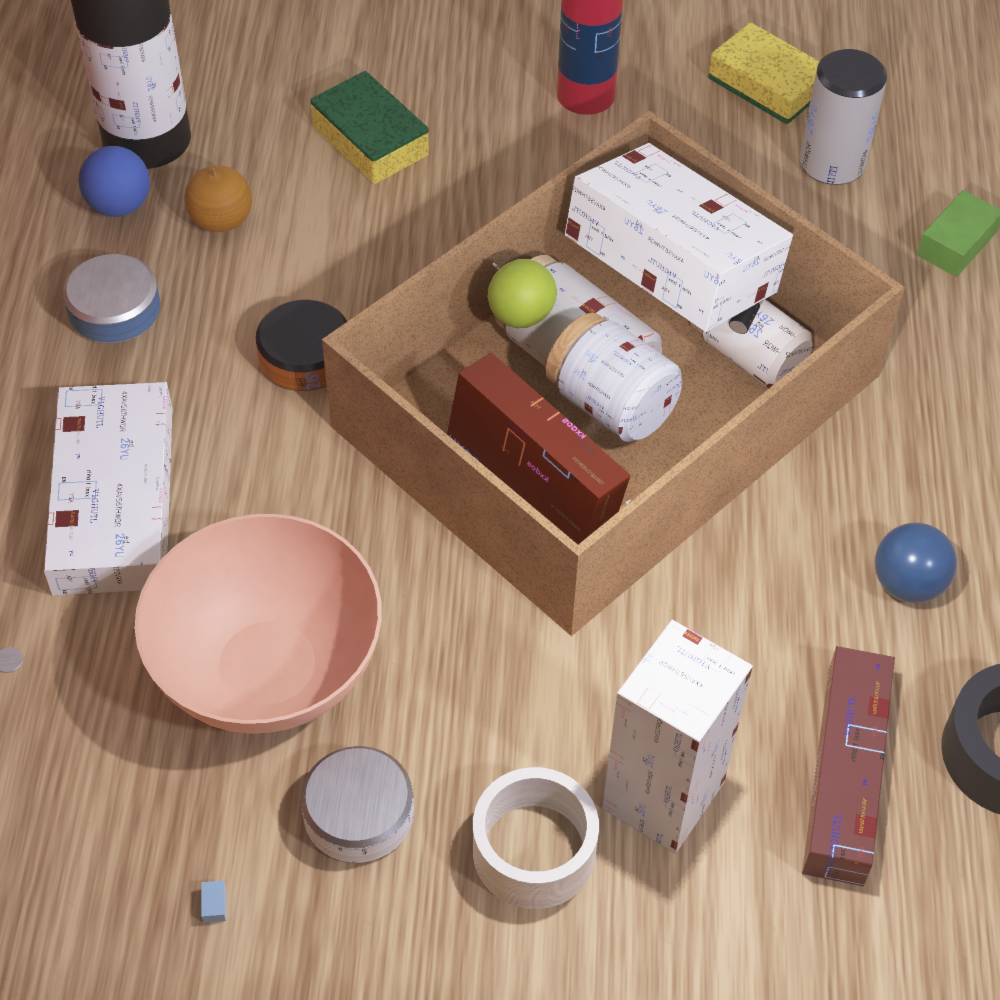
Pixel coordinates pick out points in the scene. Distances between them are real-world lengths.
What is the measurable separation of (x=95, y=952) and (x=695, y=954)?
0.442 meters

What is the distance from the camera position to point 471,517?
154.0 cm

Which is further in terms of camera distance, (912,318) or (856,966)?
(912,318)

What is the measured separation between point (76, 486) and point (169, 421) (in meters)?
0.113

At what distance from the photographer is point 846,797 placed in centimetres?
140.5

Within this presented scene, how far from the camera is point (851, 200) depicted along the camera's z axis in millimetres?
1821

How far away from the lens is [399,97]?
1.897 meters

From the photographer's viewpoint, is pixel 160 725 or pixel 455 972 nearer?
pixel 455 972

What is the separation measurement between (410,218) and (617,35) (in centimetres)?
27.3

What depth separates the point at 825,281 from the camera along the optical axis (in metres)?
1.660

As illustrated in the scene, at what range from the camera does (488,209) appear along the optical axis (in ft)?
5.931

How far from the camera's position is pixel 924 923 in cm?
139.0

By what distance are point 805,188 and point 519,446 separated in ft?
1.608

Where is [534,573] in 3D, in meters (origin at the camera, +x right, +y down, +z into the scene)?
(0.028, 0.060, 1.511)

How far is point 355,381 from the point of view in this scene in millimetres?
1553

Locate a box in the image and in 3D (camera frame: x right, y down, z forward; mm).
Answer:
(849, 767), at (267, 204, 1419)

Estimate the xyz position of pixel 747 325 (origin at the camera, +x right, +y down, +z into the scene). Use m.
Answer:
(0.216, -0.153, 1.627)

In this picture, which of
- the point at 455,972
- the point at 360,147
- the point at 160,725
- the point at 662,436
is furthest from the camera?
the point at 360,147
